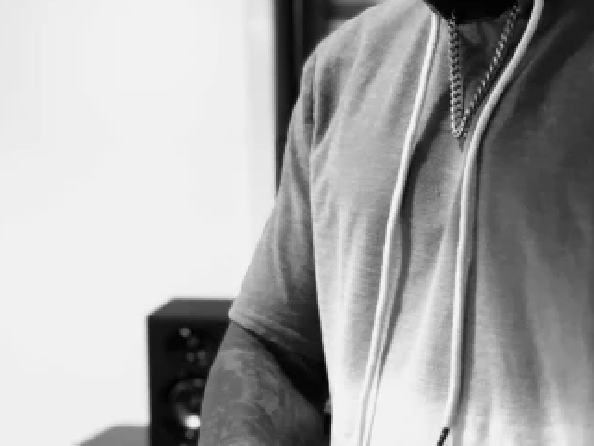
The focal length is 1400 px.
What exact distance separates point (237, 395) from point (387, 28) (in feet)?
1.06

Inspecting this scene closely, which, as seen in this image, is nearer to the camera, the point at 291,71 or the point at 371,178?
the point at 371,178

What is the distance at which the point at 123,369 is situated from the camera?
9.51 ft

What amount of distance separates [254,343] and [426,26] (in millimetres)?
302

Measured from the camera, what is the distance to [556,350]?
950 mm

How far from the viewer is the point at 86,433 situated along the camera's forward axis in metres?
2.93

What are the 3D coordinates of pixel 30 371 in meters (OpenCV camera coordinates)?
(-0.57, 0.32, 2.95)

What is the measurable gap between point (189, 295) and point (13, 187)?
1.45 ft

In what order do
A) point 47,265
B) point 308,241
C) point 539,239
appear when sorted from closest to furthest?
point 539,239 < point 308,241 < point 47,265

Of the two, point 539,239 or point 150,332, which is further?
point 150,332

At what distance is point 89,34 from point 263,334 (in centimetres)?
173

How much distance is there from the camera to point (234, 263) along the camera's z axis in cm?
279

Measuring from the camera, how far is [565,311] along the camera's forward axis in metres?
0.94

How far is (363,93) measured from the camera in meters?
1.13

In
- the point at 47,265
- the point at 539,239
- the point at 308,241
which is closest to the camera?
the point at 539,239

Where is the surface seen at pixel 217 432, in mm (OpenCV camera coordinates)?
(-64, 167, 1116)

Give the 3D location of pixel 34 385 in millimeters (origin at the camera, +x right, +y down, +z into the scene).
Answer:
(-560, 348, 2949)

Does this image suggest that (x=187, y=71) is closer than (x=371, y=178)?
No

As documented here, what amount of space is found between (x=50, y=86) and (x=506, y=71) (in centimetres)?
200

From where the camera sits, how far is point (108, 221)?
9.36ft

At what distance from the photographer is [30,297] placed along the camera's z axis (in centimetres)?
292

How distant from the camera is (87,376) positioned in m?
2.91

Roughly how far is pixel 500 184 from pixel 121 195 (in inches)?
76.3
